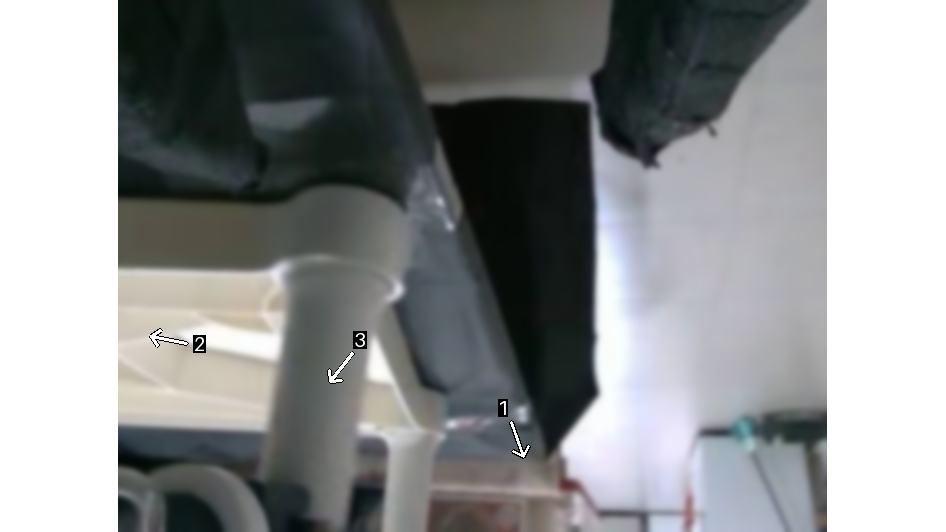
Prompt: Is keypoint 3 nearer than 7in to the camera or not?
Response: no

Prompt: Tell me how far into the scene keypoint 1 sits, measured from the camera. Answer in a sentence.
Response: Keypoint 1 sits about 32.1in away.

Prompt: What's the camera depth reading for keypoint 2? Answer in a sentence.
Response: The camera is 14.6in from keypoint 2.

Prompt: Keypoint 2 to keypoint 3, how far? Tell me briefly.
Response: Around 5.6in.

